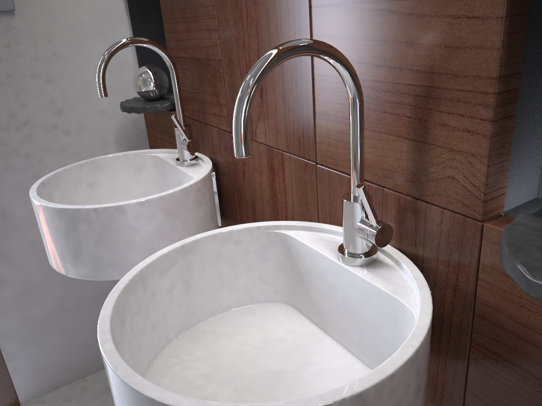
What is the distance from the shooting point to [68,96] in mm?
1427

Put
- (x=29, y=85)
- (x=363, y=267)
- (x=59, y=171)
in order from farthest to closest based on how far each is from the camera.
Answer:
(x=29, y=85) → (x=59, y=171) → (x=363, y=267)

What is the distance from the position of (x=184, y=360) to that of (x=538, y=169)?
561 millimetres

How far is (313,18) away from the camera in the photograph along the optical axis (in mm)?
702

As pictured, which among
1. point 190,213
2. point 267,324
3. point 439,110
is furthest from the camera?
point 190,213

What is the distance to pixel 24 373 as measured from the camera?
1.60m

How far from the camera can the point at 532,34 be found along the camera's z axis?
498 mm

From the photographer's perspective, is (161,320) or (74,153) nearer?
(161,320)

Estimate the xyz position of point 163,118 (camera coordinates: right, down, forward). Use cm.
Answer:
(-32, -25, 140)

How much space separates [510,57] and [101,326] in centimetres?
54

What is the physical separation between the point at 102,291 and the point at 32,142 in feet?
1.87

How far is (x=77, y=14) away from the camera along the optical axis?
1377mm

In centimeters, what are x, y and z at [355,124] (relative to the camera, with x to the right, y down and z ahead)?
(11, -10, 60)

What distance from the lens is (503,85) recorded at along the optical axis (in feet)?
1.61

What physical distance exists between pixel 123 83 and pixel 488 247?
128 centimetres

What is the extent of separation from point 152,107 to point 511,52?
1.02m

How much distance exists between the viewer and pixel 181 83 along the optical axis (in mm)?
1212

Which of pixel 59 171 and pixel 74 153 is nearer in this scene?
pixel 59 171

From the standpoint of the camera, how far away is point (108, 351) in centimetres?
51

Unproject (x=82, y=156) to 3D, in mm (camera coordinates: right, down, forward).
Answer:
(-602, -148, 1499)

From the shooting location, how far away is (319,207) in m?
0.82

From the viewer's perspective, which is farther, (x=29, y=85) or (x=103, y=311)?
(x=29, y=85)

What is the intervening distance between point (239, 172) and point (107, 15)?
0.75 metres
